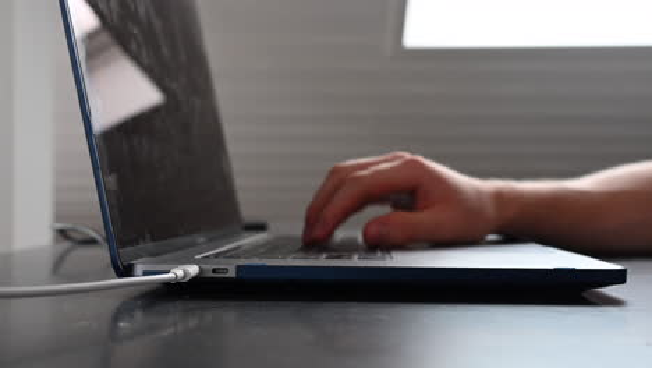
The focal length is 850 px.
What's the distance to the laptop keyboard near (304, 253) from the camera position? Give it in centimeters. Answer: approx. 43.6 centimetres
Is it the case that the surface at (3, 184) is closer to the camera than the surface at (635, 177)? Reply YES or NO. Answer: NO
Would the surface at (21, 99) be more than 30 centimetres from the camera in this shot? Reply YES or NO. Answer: YES
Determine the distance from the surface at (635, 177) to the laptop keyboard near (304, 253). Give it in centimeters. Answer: approx. 22.5 centimetres
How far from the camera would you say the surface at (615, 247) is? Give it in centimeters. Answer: approx. 51.8 centimetres
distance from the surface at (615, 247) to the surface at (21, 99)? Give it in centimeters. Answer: approx. 42.9 centimetres
